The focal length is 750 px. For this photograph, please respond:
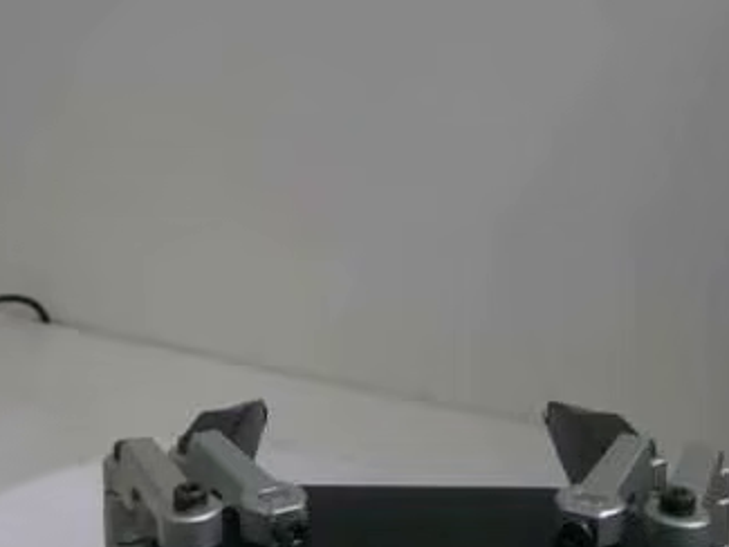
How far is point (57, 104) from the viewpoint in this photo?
64.6 cm

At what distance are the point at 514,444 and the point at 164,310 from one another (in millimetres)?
319

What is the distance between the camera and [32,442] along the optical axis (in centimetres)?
47.3

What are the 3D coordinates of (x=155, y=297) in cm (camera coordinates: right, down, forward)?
(-18.3, 2.0, 65.7)

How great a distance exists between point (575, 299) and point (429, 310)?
0.373 feet

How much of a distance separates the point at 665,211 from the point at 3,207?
0.567 metres

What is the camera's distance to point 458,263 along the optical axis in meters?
0.584

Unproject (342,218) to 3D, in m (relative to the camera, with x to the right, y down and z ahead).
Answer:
(-0.018, -0.044, 0.600)

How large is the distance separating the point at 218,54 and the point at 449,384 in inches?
12.90

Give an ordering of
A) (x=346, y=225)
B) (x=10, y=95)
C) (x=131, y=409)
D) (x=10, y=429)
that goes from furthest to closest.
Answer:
(x=10, y=95)
(x=346, y=225)
(x=131, y=409)
(x=10, y=429)

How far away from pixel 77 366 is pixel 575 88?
1.442 feet

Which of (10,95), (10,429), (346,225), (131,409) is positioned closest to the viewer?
(10,429)

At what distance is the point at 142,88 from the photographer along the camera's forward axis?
24.59 inches

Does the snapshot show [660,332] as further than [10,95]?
No

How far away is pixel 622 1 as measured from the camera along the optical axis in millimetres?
514

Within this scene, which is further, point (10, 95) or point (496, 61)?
point (10, 95)

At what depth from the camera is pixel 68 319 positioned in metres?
0.685

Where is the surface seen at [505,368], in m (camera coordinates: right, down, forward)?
(0.112, 0.075, 0.593)

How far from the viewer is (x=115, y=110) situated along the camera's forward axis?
63.3 centimetres

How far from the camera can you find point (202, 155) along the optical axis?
619mm

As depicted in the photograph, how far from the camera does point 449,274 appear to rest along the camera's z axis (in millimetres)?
587

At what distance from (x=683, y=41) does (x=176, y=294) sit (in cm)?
45.0

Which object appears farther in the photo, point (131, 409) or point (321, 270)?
point (321, 270)
